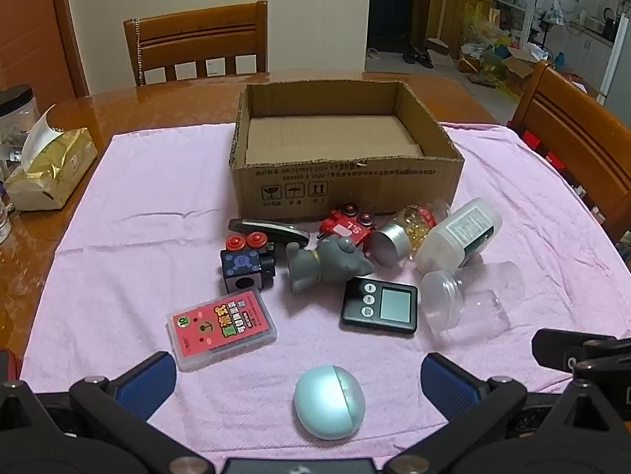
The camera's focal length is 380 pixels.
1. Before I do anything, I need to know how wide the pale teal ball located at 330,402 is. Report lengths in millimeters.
52 millimeters
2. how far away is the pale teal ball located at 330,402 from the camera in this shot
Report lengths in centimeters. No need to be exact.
26 centimeters
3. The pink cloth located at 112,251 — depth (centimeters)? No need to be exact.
38 centimeters
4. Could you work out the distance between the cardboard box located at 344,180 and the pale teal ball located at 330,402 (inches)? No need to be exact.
9 inches
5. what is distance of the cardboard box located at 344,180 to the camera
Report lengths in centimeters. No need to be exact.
38 centimeters
